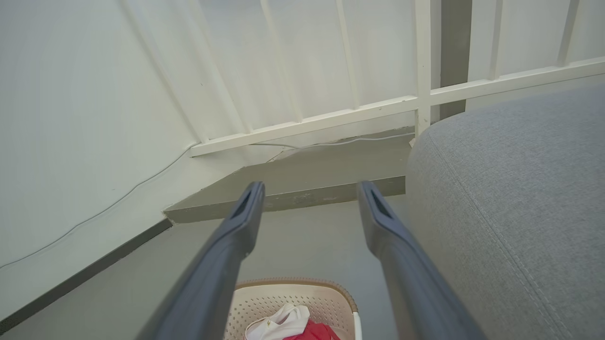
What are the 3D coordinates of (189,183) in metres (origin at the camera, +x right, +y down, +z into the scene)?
(-0.446, 0.054, 0.922)

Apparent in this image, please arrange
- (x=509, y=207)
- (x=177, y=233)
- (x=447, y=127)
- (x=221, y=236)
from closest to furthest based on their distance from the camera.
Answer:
(x=221, y=236)
(x=509, y=207)
(x=447, y=127)
(x=177, y=233)

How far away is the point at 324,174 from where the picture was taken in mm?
796

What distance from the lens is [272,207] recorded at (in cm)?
80.6

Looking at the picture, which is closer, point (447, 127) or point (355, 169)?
point (447, 127)

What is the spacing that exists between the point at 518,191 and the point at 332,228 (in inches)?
19.33

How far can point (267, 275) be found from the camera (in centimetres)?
61.0

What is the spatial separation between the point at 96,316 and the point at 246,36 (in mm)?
1017

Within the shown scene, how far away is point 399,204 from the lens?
67.9 cm

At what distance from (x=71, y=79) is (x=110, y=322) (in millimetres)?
697

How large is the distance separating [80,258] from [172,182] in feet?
1.278

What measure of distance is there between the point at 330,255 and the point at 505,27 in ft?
2.379

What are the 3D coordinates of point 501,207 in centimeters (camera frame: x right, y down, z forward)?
(19.8, 3.7, 22.5)

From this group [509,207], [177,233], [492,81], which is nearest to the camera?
[509,207]

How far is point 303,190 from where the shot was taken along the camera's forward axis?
756 millimetres

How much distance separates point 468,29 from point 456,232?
0.759m

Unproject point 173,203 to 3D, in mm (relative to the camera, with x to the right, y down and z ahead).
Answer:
(-503, 131, 907)

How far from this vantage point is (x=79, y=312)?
678mm

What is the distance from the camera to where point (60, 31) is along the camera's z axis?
58.9 cm

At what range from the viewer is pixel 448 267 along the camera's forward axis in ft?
0.881

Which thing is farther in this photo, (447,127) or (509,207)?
(447,127)

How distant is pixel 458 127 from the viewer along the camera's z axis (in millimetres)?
353
